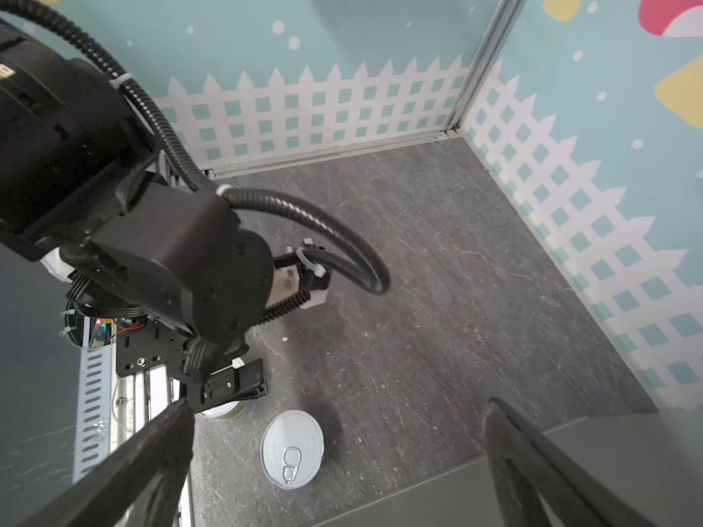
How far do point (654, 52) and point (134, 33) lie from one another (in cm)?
81.2

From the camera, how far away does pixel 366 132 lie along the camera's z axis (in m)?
0.734

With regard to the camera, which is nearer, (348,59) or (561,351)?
(561,351)

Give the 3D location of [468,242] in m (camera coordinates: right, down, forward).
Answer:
(0.254, -0.045, 0.660)

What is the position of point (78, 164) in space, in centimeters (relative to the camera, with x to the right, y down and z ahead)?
(-13.5, -4.6, 13.7)

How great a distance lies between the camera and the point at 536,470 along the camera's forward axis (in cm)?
7.4

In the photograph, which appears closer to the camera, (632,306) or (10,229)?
(10,229)

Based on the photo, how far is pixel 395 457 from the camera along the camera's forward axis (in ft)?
1.441

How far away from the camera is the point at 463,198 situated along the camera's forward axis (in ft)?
2.439

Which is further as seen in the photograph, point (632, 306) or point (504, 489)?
point (632, 306)

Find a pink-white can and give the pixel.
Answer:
[292, 449]

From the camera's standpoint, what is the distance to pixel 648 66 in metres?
0.466

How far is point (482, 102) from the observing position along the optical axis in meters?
0.752

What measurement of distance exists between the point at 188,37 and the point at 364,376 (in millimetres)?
615

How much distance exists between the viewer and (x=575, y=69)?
55.4 centimetres

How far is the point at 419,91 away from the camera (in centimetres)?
70.5

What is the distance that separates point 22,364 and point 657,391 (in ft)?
3.322

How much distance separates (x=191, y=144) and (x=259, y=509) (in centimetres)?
62.7
